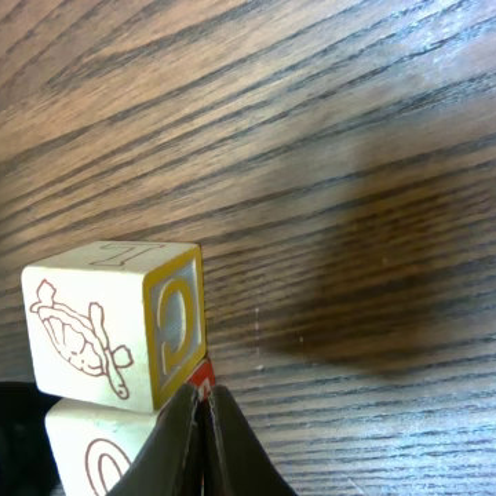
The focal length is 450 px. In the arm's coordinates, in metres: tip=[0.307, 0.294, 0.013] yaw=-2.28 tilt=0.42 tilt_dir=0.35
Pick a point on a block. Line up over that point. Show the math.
Block: pixel (113, 294)
Spot straight below the gripper: (230, 365)
Gap right in the picture ≈ -0.015 m
Gap up in the picture ≈ 0.027 m
Picture right, in the arm's axes = (cos(yaw), sin(yaw)) = (cos(-2.28), sin(-2.28)) = (-0.651, -0.759)
Picture up, in the arm's axes = (-sin(yaw), cos(yaw)) = (0.759, -0.651)
Move = gap right × picture right + gap up × picture up = -0.015 × (-0.651, -0.759) + 0.027 × (0.759, -0.651) = (0.030, -0.006) m
Goal = tip + move = (0.307, 0.294) + (0.030, -0.006) = (0.337, 0.288) m
Distance to move = √(0.030² + (-0.006)²) = 0.031 m
Lined up before the move (within 0.02 m)? 0.031 ≥ 0.02, so no
